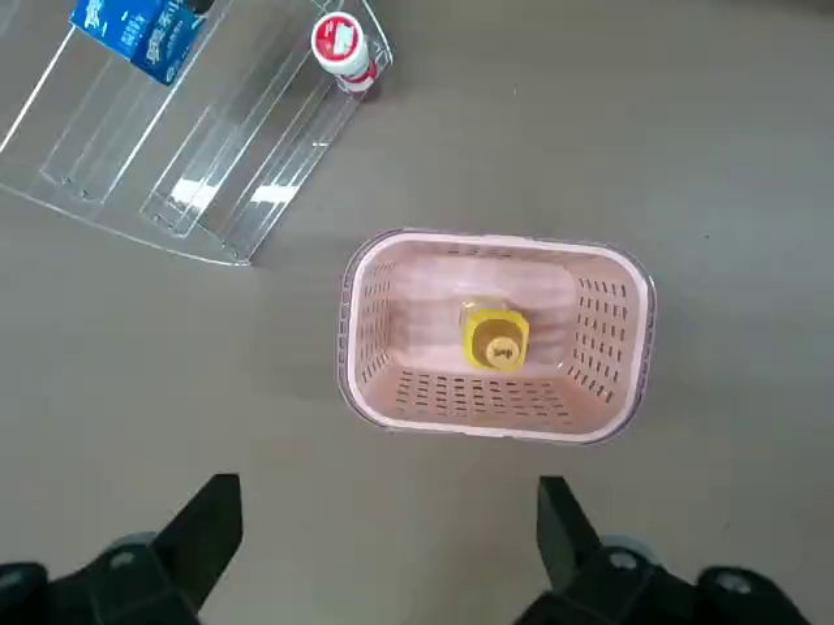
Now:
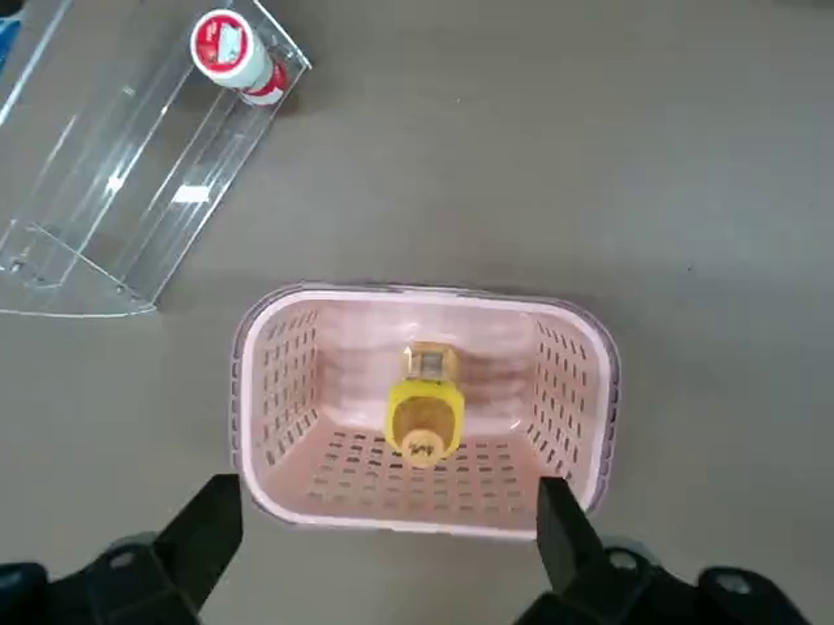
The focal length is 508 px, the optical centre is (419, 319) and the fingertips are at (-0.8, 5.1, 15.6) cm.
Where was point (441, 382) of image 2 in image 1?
[508, 311]
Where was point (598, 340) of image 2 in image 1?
[638, 273]
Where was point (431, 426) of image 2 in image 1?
[509, 336]
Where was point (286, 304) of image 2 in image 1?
[389, 243]
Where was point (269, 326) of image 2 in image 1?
[372, 263]
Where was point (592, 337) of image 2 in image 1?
[632, 272]
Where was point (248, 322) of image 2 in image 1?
[357, 258]
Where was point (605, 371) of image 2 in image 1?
[643, 299]
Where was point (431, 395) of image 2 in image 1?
[504, 318]
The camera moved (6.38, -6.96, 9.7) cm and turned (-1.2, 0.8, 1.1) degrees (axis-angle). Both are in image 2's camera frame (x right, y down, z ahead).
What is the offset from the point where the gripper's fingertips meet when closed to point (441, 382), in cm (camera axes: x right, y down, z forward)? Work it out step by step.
Same point in image 1: (508, 311)
Lens distortion: small
Without the rotation = (508, 311) rotated by (1.2, -0.8, -1.1) degrees = (500, 299)
Parallax in y = 299 - 382 = -83 px
Pixels from centre = 299 - 319 = -20 px
Depth = (focal length × move down - pixels from centre × move ahead) / parallax = (508 × (-6.96) - (-20) × 9.7) / (-83) = (-3535.68 - (-194)) / (-83) = -3341.68 / (-83) = 40.3 cm
Right of the camera = (x - centre x) × depth / focal length = (441 - 419) × 40.3 / 508 = 1.7 cm
Down from the camera = (y - centre y) × depth / focal length = (382 - 319) × 40.3 / 508 = 5.0 cm
From the fingertips = (right, down, depth) - fingertips = (1.7, 5.0, 40.3) - (-0.8, 5.1, 15.6) = (2.5, -0.1, 24.7) cm
If I closed now, would that point be between the fingertips? no
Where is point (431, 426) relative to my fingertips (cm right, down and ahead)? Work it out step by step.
Same point in image 1: (509, 336)
Lens distortion: small
Without the rotation = (509, 336) rotated by (1.2, -0.8, -1.1) degrees = (502, 324)
Parallax in y = 324 - 426 = -102 px
Pixels from centre = 324 - 319 = 5 px
Depth = (focal length × move down - pixels from centre × move ahead) / parallax = (508 × (-6.96) - 5 × 9.7) / (-102) = (-3535.68 - 48.5) / (-102) = -3584.18 / (-102) = 35.1 cm
Right of the camera = (x - centre x) × depth / focal length = (431 - 419) × 35.1 / 508 = 0.8 cm
Down from the camera = (y - centre y) × depth / focal length = (426 - 319) × 35.1 / 508 = 7.4 cm
From the fingertips = (right, down, depth) - fingertips = (0.8, 7.4, 35.1) - (-0.8, 5.1, 15.6) = (1.6, 2.3, 19.5) cm
If I closed now, would that point be between the fingertips? no
